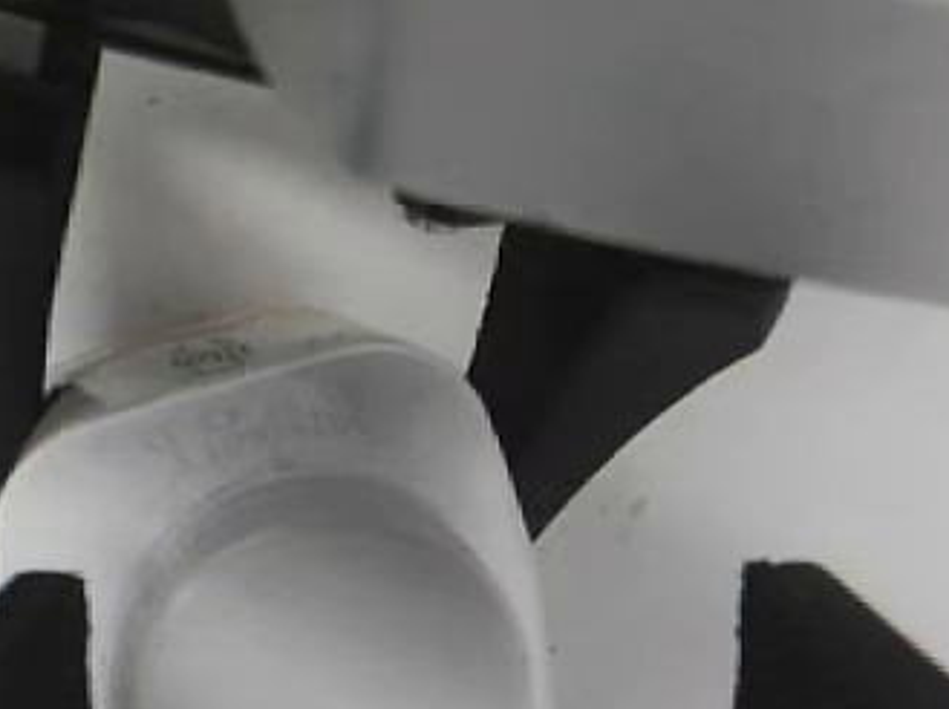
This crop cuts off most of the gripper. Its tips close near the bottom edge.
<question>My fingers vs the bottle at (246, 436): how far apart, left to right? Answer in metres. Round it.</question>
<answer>0.02 metres left</answer>
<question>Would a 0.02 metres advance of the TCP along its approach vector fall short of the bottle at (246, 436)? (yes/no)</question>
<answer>yes</answer>
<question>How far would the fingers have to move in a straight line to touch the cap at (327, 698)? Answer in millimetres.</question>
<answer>approx. 13 millimetres</answer>
